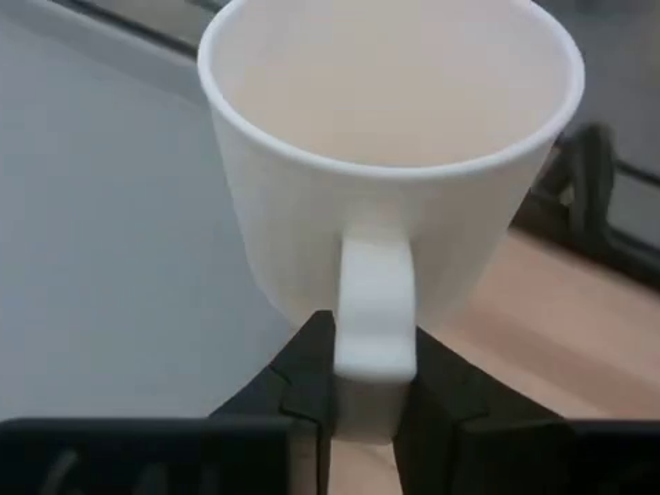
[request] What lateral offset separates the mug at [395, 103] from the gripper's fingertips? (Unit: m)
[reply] My estimate is 0.017 meters to the right.
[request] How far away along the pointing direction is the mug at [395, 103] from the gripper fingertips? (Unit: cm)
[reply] 6.3 centimeters in the pointing direction.
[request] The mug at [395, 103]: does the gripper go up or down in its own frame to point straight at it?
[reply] Go up.
